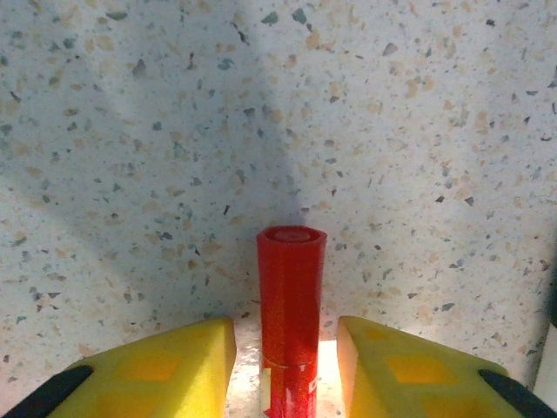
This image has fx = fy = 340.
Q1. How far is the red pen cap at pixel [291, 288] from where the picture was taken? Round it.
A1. 3 inches

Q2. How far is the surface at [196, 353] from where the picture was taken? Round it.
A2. 3 inches

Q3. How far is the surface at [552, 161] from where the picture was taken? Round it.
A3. 4 inches

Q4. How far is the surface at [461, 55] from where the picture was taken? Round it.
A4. 3 inches

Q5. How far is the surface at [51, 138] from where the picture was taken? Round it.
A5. 3 inches

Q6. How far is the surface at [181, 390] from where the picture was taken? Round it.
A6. 2 inches

